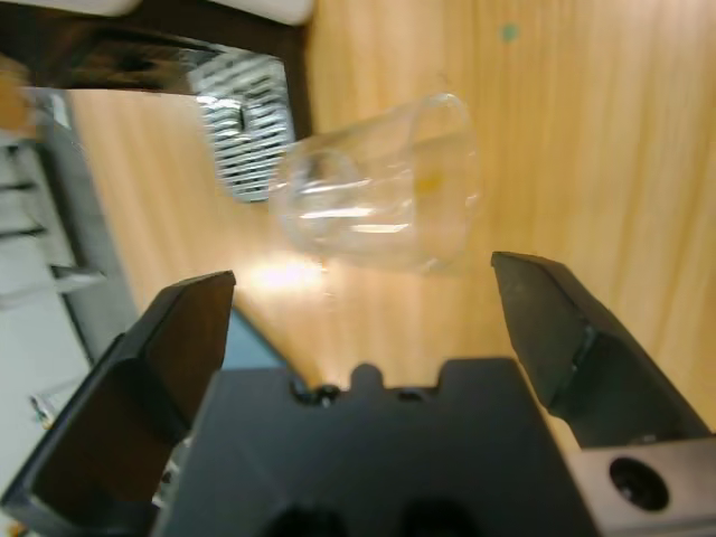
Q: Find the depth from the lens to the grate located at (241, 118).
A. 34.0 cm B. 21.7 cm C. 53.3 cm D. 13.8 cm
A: B. 21.7 cm
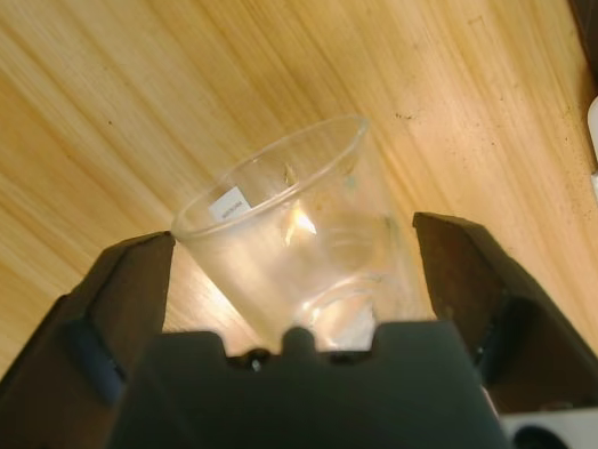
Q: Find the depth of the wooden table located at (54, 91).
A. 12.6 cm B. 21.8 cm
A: A. 12.6 cm
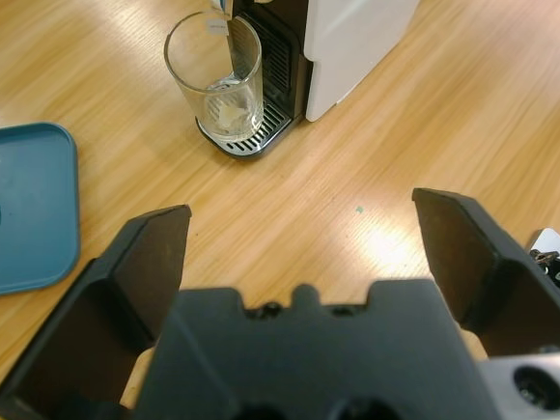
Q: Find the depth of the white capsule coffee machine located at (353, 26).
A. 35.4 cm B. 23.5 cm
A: B. 23.5 cm
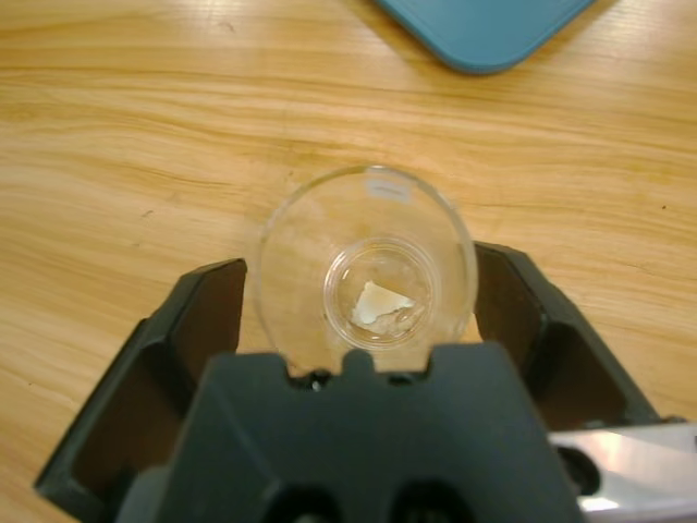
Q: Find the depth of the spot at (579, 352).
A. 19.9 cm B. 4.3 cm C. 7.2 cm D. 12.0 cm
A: C. 7.2 cm
